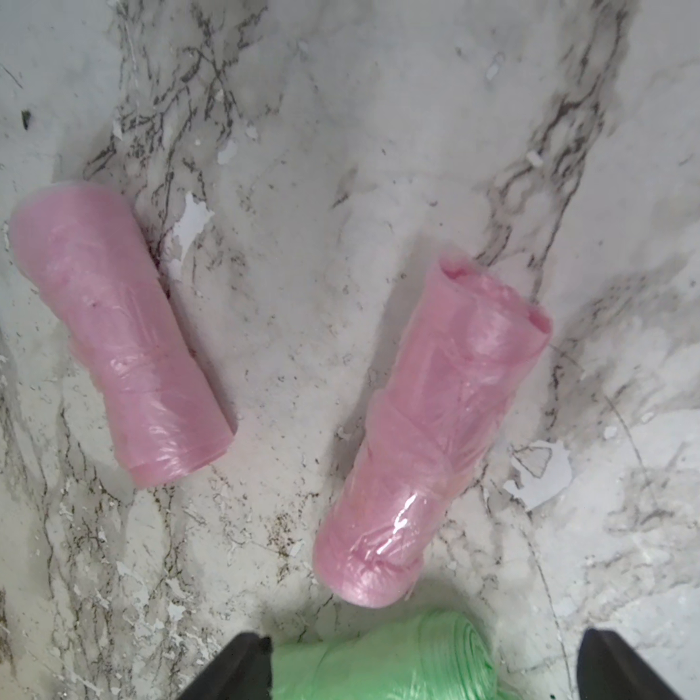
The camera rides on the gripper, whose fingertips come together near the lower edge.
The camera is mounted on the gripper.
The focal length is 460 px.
Does the extended centerline of the gripper come within 4.2 cm of the crinkly green plastic roll at (377,682)?
Answer:
no
how far ahead of the gripper tips is the crinkly green plastic roll at (377,682) along its axis
(Unit: cm)
Answer:
Roughly 4.2 cm.
What two moves in the plane at right angles to the fingers would put the TCP in line with the pale pink plastic roll at (434,434)? (Unit: cm)
Answer:
The offset is 0.5 cm right and 2.5 cm up.
How much more must the gripper move forward for its fingers to be level with the pale pink plastic roll at (434,434)? (Unit: cm)
Answer:
Around 4.5 cm to go.
